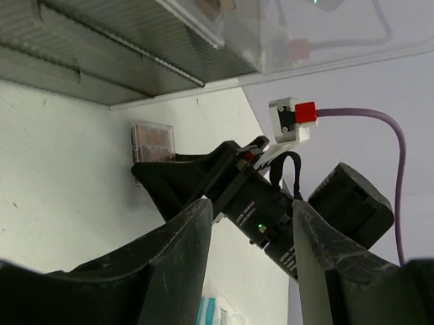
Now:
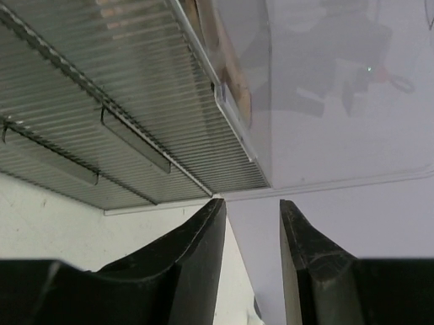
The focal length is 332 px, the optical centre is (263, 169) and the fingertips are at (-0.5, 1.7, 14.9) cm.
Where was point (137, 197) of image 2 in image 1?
[130, 91]
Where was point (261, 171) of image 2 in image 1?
[243, 58]
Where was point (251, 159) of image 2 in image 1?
[217, 46]
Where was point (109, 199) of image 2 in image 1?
[104, 94]
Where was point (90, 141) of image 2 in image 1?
[48, 40]
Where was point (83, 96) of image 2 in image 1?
out of view
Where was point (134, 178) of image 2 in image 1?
[116, 73]
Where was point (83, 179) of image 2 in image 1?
[65, 79]
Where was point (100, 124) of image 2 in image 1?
[40, 21]
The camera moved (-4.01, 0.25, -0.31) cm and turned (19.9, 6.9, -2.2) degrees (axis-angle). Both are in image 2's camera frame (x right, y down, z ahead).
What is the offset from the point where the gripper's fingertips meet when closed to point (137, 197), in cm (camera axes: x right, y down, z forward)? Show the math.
Match in image 1: (130, 91)
Lens distortion: small
With the camera's turn undone = (130, 91) rotated by (-19.9, -6.9, 2.2) degrees = (86, 201)
Parallax in x = 86 - 137 = -51 px
Pixels from centre = 86 - 263 = -177 px
Depth = (focal length * move right - pixels from centre * move ahead) / parallax = (332 * (-4.01) - (-177) * (-0.31)) / (-51) = (-1331.32 - 54.87) / (-51) = -1386.19 / (-51) = 27.2 cm
Right of the camera = (x - centre x) * depth / focal length = (137 - 263) * 27.2 / 332 = -10.3 cm
Down from the camera = (y - centre y) * depth / focal length = (197 - 169) * 27.2 / 332 = 2.3 cm
From the fingertips = (right, down, depth) - fingertips = (-10.3, 2.3, 27.2) - (-0.5, 1.7, 14.9) = (-9.8, 0.6, 12.3) cm
Between the fingers? no
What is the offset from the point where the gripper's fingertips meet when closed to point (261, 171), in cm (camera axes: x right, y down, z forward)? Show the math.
Match in image 1: (243, 58)
Lens distortion: small
With the camera's turn undone = (243, 58) rotated by (-19.9, -6.9, 2.2) degrees = (206, 175)
Parallax in x = 206 - 261 = -55 px
Pixels from centre = 206 - 263 = -57 px
Depth = (focal length * move right - pixels from centre * move ahead) / parallax = (332 * (-4.01) - (-57) * (-0.31)) / (-55) = (-1331.32 - 17.67) / (-55) = -1348.99 / (-55) = 24.5 cm
Right of the camera = (x - centre x) * depth / focal length = (261 - 263) * 24.5 / 332 = -0.1 cm
Down from the camera = (y - centre y) * depth / focal length = (171 - 169) * 24.5 / 332 = 0.1 cm
From the fingertips = (right, down, depth) - fingertips = (-0.1, 0.1, 24.5) - (-0.5, 1.7, 14.9) = (0.4, -1.6, 9.6) cm
Between the fingers? no
